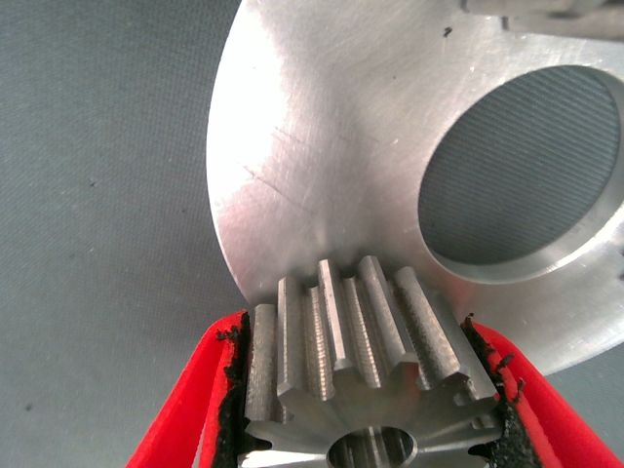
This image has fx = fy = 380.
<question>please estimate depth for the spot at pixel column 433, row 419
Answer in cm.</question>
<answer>About 7.0 centimeters from the camera.</answer>
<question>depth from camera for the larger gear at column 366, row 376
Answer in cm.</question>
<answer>The larger gear at column 366, row 376 sits about 6.5 centimeters away.</answer>
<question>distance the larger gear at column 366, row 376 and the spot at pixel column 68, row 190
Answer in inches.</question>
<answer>My estimate is 2.7 inches.</answer>
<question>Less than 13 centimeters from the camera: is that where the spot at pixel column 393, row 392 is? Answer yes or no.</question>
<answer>Yes</answer>
